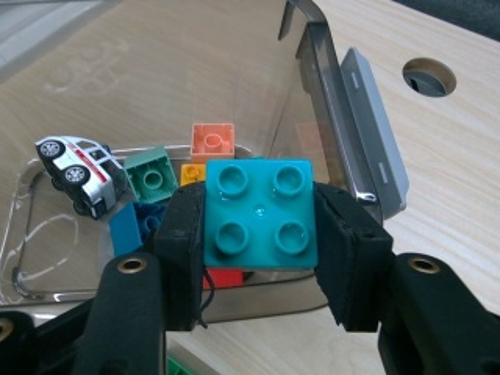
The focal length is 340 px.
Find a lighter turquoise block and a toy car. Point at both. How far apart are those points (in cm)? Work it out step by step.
Lighter turquoise block: pixel (260, 236), depth ~ 9.4 cm
Toy car: pixel (85, 171), depth ~ 22.0 cm
Offset in the image plane ~ 10.5 cm
Depth offset = 22.0 - 9.4 = 12.6 cm
Distance = sqrt(offset in the image plane**2 + depth offset**2) = sqrt(10.5**2 + 12.6**2) = 16.4 cm
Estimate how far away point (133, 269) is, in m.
0.069
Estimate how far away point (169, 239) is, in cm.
7.2
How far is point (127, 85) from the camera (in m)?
0.310
